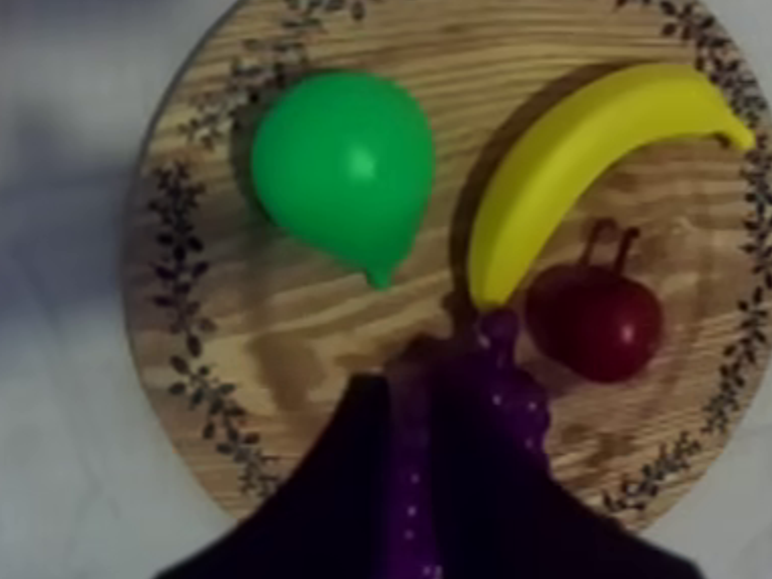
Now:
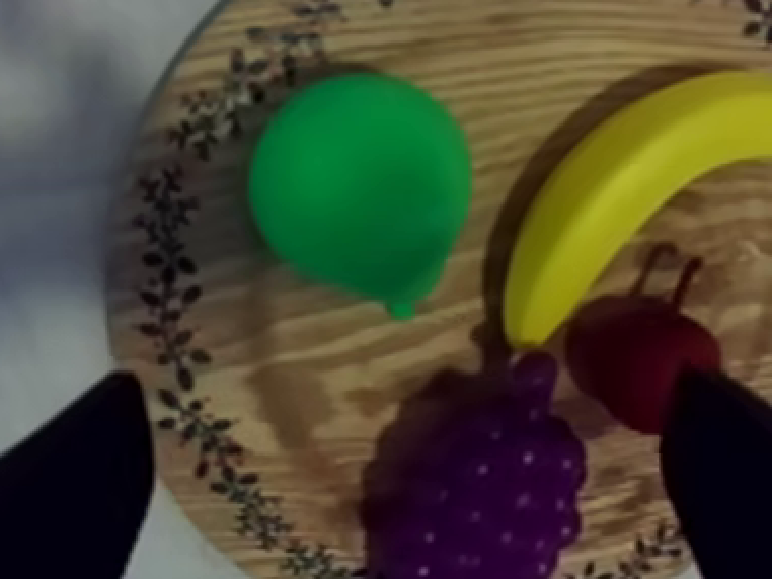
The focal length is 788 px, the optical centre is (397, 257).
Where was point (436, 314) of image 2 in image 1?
[410, 285]
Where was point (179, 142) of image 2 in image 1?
[188, 137]
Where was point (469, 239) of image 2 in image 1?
[435, 218]
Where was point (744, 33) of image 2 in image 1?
[663, 33]
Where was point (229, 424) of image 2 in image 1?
[233, 387]
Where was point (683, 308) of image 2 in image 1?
[626, 273]
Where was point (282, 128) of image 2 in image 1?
[278, 115]
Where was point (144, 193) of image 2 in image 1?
[159, 181]
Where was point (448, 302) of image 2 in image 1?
[420, 274]
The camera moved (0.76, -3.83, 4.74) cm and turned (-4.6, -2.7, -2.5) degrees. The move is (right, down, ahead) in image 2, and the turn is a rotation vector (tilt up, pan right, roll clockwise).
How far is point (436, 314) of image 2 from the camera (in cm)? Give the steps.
In image 1: (410, 285)
Lens distortion: small
With the camera's turn undone = (410, 285) rotated by (4.6, 2.7, 2.5) degrees = (447, 223)
Disparity in y = 223 - 314 = -91 px
Pixels from centre = 223 - 257 = -34 px
Depth = (focal length * move down - pixels from centre * move ahead) / disparity = (788 * (-3.83) - (-34) * 4.74) / (-91) = (-3018.04 - (-161.16)) / (-91) = -2856.88 / (-91) = 31.4 cm
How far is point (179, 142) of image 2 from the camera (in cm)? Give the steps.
In image 1: (188, 137)
Lens distortion: too large to triangulate
Depth by eye ~ 26.7 cm
